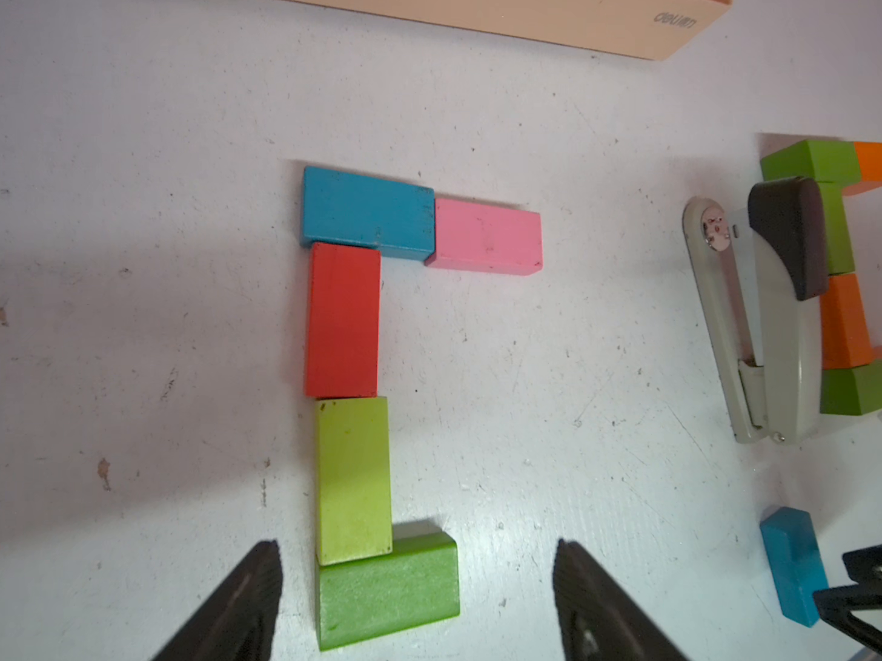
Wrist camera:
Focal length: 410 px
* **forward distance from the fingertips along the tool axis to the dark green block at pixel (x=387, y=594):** 4.0 cm
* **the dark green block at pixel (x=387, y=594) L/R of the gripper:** left
